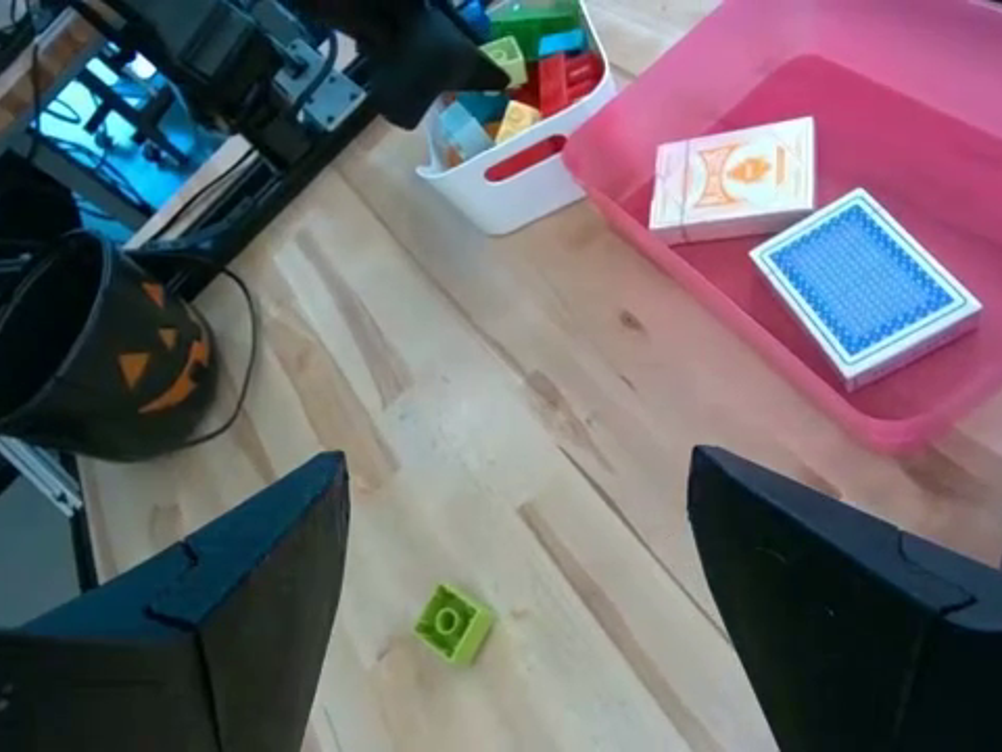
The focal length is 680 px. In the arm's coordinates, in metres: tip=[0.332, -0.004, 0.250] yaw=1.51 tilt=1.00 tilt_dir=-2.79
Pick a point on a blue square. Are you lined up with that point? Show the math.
Blue square: pixel (850, 268)
Where the gripper would land if lowered straight down: (805, 661)
Error right in the image ≈ 0.065 m
Error up in the image ≈ 0.179 m
Image right, in the arm's axes = (cos(yaw), sin(yaw)) = (cos(1.51), sin(1.51)) = (0.061, 0.998)
Image up, in the arm's axes = (-sin(yaw), cos(yaw)) = (-0.998, 0.061)
Move = error right × image right + error up × image up = 0.065 × (0.061, 0.998) + 0.179 × (-0.998, 0.061) = (-0.175, 0.076) m
New position = tip + move = (0.332, -0.004) + (-0.175, 0.076) = (0.157, 0.072) m
Length of the move = √((-0.175)² + 0.076²) = 0.191 m
Lined up (within 0.02 m)? 0.191 ≥ 0.02, so no
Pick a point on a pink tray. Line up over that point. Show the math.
Pink tray: pixel (969, 103)
Where the gripper would land if lowered straight down: (805, 661)
Error right in the image ≈ 0.147 m
Error up in the image ≈ 0.270 m
Image right, in the arm's axes = (cos(yaw), sin(yaw)) = (cos(1.51), sin(1.51)) = (0.061, 0.998)
Image up, in the arm's axes = (-sin(yaw), cos(yaw)) = (-0.998, 0.061)
Move = error right × image right + error up × image up = 0.147 × (0.061, 0.998) + 0.270 × (-0.998, 0.061) = (-0.260, 0.163) m
New position = tip + move = (0.332, -0.004) + (-0.260, 0.163) = (0.072, 0.159) m
Length of the move = √((-0.260)² + 0.163²) = 0.307 m
Already lined up (within 0.02 m)? 0.307 ≥ 0.02, so no
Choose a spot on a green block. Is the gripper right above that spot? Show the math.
Green block: pixel (456, 623)
Where the gripper would land if lowered straight down: (805, 661)
Error right in the image ≈ -0.166 m
Error up in the image ≈ 0.028 m
Image right, in the arm's axes = (cos(yaw), sin(yaw)) = (cos(1.51), sin(1.51)) = (0.061, 0.998)
Image up, in the arm's axes = (-sin(yaw), cos(yaw)) = (-0.998, 0.061)
Move = error right × image right + error up × image up = -0.166 × (0.061, 0.998) + 0.028 × (-0.998, 0.061) = (-0.038, -0.164) m
New position = tip + move = (0.332, -0.004) + (-0.038, -0.164) = (0.294, -0.168) m
Length of the move = √((-0.038)² + (-0.164)²) = 0.168 m
Lined up (within 0.02 m)? 0.168 ≥ 0.02, so no
